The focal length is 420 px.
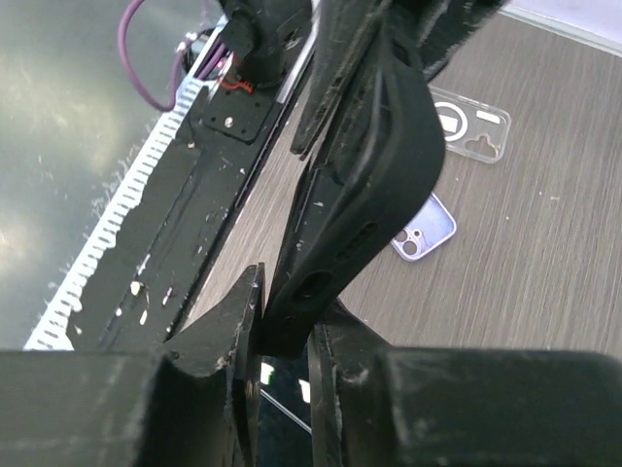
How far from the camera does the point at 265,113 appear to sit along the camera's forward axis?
20.10 inches

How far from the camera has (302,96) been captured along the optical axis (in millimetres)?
530

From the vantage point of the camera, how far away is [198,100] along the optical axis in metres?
0.511

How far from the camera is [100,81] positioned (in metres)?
0.513

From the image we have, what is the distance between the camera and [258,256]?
466mm

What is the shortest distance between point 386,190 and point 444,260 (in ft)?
1.395

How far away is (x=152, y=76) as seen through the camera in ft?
1.711

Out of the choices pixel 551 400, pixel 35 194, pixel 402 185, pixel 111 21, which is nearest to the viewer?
pixel 551 400

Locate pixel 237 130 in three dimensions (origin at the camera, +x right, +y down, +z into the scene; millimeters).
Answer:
(-88, -123, 501)

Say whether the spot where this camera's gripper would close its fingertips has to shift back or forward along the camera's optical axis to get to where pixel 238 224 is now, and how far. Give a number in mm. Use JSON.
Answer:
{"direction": "forward", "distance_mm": 326}

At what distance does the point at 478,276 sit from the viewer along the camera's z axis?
0.478 meters

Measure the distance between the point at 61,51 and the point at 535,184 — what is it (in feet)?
2.020

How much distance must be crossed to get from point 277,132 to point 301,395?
0.301 metres

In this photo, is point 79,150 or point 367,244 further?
point 79,150

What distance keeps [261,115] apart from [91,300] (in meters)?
0.285

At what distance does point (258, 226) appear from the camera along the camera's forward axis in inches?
18.75

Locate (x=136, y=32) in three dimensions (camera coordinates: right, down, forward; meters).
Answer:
(-0.229, -0.264, 0.540)

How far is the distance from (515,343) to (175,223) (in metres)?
0.395

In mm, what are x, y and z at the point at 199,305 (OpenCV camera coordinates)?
(-119, 77, 445)

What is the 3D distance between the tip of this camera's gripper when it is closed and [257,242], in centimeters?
32.6

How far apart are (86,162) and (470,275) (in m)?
0.460

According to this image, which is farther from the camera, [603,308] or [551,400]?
[603,308]

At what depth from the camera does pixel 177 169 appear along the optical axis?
0.485 metres

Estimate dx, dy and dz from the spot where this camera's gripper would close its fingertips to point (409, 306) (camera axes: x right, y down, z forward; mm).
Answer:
(116, 62, 312)

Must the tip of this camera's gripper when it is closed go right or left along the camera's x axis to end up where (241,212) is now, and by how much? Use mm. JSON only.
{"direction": "left", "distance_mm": 71}

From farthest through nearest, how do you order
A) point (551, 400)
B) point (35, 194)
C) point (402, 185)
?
1. point (35, 194)
2. point (402, 185)
3. point (551, 400)
